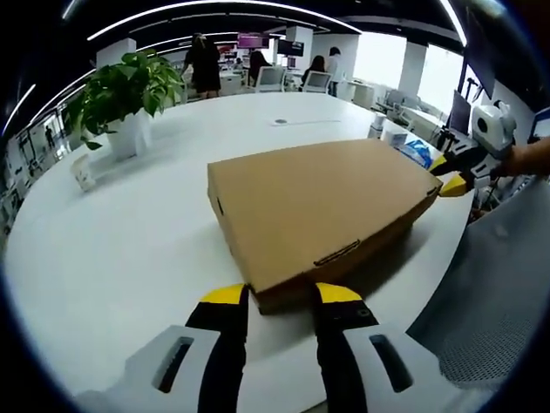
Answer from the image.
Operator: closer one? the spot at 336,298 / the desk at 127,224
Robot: The spot at 336,298 sits closer.
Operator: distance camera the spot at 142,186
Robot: About 31.0 cm.
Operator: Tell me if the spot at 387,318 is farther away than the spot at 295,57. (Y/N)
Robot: N
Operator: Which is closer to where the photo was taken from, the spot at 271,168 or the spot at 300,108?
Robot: That's the spot at 271,168.
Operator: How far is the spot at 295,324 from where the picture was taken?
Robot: Looks like 16.3 cm.
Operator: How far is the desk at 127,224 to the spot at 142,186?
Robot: It comes to 10.2 cm.
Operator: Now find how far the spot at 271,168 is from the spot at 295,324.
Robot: My estimate is 16.4 cm.
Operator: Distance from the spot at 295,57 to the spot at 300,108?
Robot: Looks like 365.6 cm.
